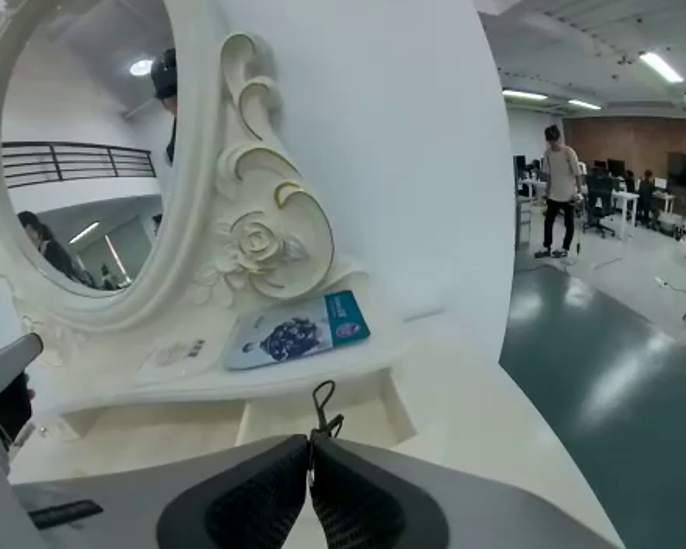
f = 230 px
Is the point at column 285, row 227 nearer than 4.9 in to the camera or not?
Answer: No.
Please compute the straight-line distance between the point at column 285, row 227 and the point at column 221, row 118.
Answer: 5.4 in.
Compared with the point at column 500, row 187, is the point at column 221, row 118 farther from the camera?
Answer: No.
depth check: the point at column 224, row 118 beyond the point at column 447, row 263?
Answer: No.
What's the camera's distance to the point at column 269, row 196?
Answer: 9.8 in.
Compute the depth of the point at column 220, row 419 in camera coordinates.
Answer: 9.5 in.
